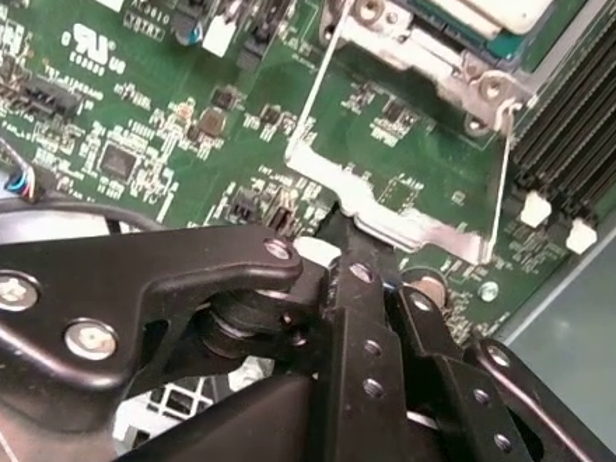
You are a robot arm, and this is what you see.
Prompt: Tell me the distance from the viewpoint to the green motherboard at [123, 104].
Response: 7.4 inches

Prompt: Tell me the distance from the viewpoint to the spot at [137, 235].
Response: 3.8 inches

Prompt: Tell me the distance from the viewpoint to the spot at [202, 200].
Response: 8.0 inches

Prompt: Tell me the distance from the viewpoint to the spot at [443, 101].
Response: 7.2 inches

